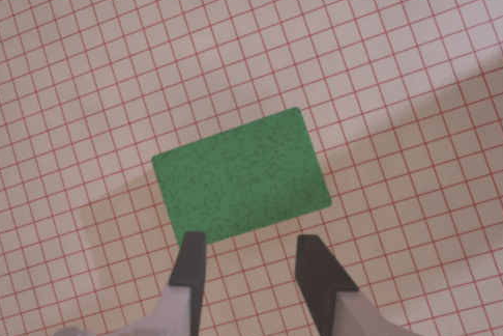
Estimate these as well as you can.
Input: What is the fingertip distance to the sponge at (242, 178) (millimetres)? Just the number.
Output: 54
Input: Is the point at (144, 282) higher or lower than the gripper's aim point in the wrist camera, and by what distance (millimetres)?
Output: down by 64
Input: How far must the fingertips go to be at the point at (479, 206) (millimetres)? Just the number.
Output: 167
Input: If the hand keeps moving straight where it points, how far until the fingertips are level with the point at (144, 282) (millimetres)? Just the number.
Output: 81
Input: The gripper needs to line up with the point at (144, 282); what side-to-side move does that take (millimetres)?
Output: left by 66
